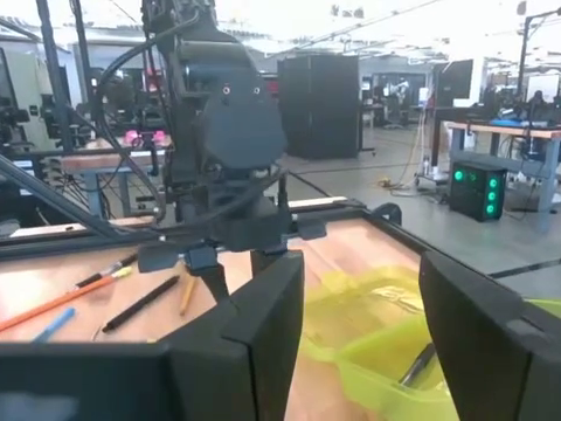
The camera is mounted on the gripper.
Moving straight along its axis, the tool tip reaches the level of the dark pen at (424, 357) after 200 mm.
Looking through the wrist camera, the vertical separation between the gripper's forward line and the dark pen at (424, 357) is 209 mm down.
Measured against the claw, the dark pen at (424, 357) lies right.
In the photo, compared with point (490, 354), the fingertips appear higher.
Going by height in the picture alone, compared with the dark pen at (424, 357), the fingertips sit higher.
